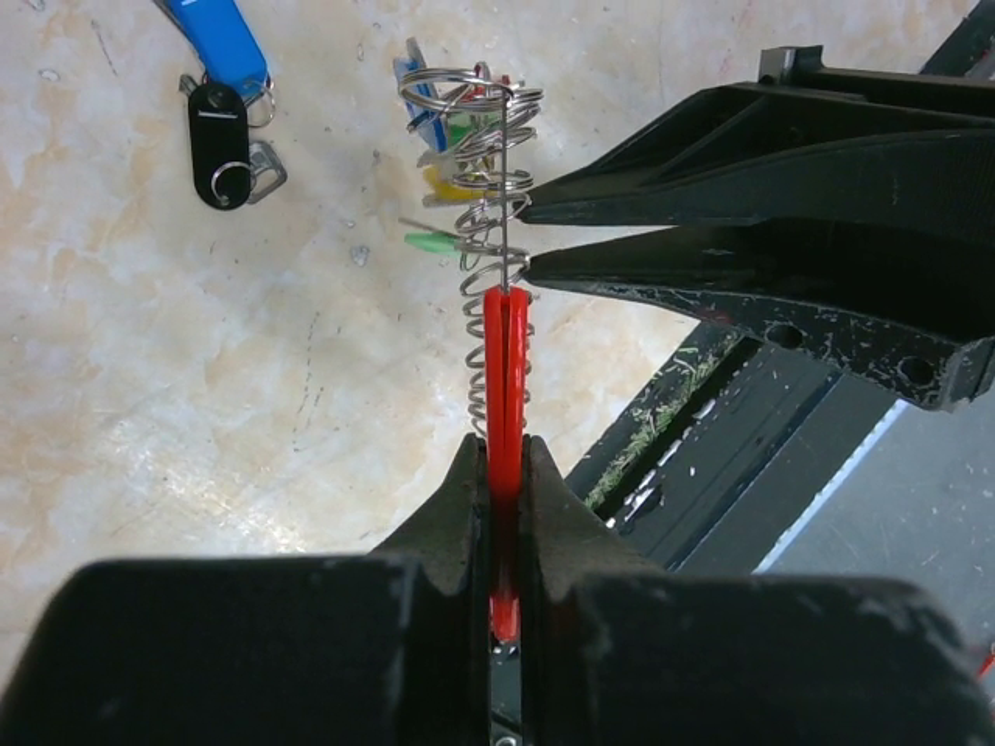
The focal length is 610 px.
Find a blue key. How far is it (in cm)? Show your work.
Location: (212, 24)
Endpoints: (199, 55), (248, 26)
Span in the image = √((248 - 199)² + (55 - 26)²) = 57 px
Physical span ≈ 2.2 cm
Depth = focal length × physical span / span in the image = 610 × 2.2 / 57 = 23.5 cm
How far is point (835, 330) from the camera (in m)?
0.159
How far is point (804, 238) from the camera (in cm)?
17.4
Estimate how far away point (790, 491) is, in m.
0.397
